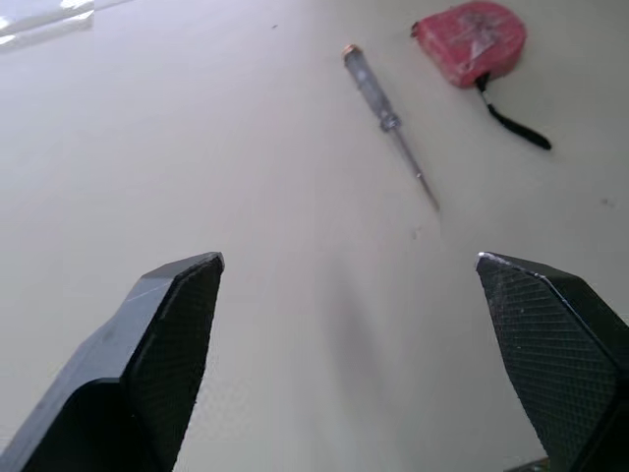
Comparing how far the surface at (506, 125) and the surface at (162, 443) are from the camera, the nearer is the surface at (162, 443).
The surface at (598, 438) and the surface at (444, 49) sit about 24.0 cm from each other.
As the crow flies, the surface at (506, 125) to the surface at (499, 283) is 16.6 cm.
The surface at (598, 438) lies at roughly 6.0 cm from the camera.
The actual distance between the surface at (389, 383) and the surface at (556, 425) is close to 10.2 cm.
As far as I can tell, the surface at (389, 383) is 16.7 cm from the camera.
